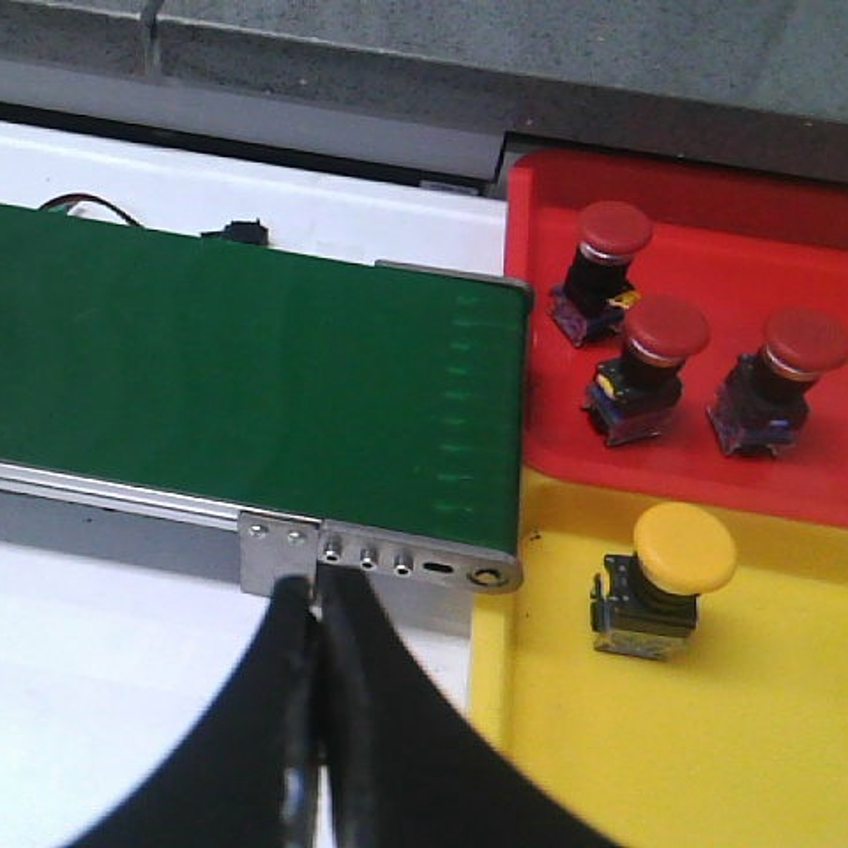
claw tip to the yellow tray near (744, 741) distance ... 0.323 metres
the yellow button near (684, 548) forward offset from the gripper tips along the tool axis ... 0.195 metres
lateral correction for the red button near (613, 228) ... right
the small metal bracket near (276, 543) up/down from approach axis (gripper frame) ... down by 0.108 metres
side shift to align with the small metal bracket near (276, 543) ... left by 0.019 metres
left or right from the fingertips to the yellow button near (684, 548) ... right
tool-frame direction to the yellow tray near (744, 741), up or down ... down
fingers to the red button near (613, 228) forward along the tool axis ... 0.352 metres
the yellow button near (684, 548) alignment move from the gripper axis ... right by 0.137 metres and down by 0.097 metres
